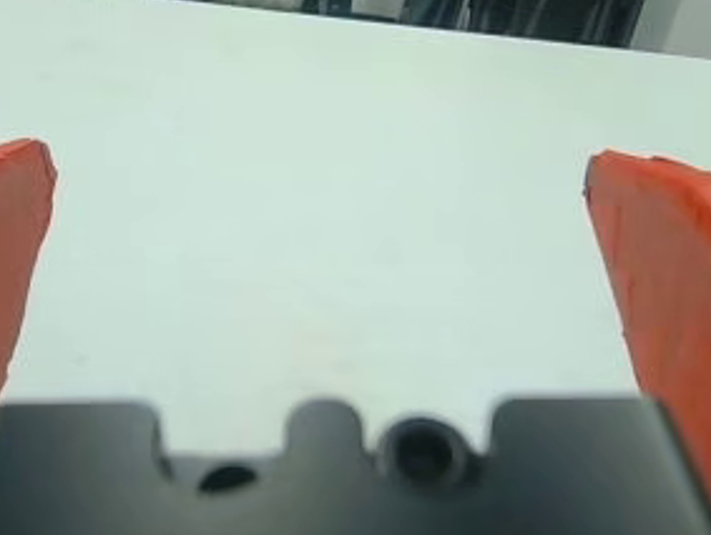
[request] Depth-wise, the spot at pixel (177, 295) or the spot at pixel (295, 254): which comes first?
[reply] The spot at pixel (177, 295).
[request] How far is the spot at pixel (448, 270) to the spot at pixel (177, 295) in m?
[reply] Around 0.100 meters.
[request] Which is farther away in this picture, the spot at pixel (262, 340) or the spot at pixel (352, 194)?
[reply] The spot at pixel (352, 194).
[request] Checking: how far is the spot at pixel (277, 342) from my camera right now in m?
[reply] Around 0.212 meters.
